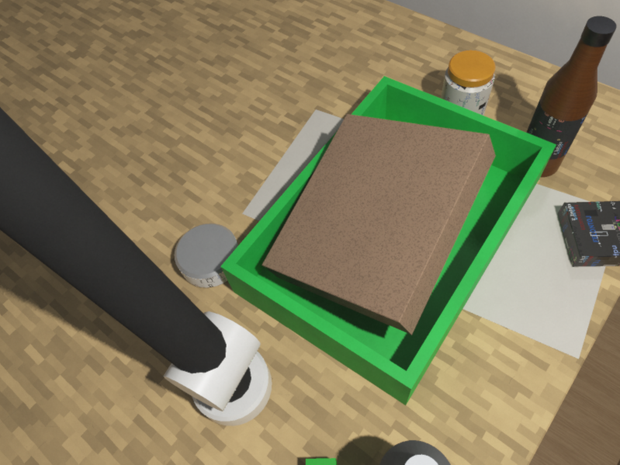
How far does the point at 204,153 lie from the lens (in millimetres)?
807

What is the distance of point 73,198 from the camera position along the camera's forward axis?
1.067 feet

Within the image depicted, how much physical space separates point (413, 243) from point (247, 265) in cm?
21.6

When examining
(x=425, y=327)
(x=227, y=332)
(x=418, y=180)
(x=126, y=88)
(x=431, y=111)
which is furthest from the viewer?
(x=126, y=88)

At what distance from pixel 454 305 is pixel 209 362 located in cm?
27.1

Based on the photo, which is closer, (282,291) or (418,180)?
(418,180)

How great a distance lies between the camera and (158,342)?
1.412ft

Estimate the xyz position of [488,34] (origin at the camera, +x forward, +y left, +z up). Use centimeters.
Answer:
(97.4, -34.3, 38.0)

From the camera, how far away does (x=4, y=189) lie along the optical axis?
288 millimetres

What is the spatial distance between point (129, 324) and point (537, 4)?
84.8 centimetres

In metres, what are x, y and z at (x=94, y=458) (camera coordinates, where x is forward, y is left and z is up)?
(0.582, 0.247, -0.259)

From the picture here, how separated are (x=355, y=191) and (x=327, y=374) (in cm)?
22.2

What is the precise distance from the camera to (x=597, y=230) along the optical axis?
0.65 metres

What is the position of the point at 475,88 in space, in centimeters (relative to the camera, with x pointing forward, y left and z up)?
(71.1, -23.2, 20.1)

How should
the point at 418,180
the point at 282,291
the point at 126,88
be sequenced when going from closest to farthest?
the point at 418,180
the point at 282,291
the point at 126,88

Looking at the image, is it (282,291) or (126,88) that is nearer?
(282,291)

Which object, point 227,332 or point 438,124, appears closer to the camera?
point 227,332

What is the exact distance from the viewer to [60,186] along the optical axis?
31.6 centimetres

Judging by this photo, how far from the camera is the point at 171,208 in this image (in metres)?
0.76

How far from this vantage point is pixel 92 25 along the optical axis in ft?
3.31

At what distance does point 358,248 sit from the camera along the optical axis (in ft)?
1.87

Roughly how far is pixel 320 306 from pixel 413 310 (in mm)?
157

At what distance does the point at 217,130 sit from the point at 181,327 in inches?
18.52
